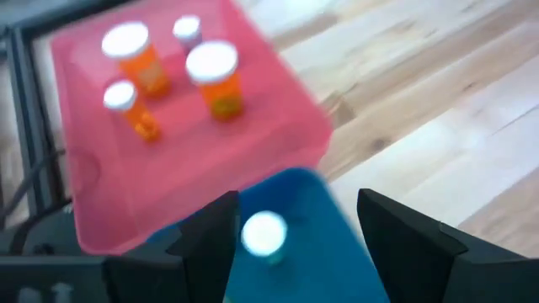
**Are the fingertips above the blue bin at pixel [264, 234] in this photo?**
yes

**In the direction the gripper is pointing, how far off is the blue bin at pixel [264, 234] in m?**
0.044

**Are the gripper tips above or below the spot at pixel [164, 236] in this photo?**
above

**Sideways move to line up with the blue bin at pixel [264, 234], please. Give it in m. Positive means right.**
-0.015

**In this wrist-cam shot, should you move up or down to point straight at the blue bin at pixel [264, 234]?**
down

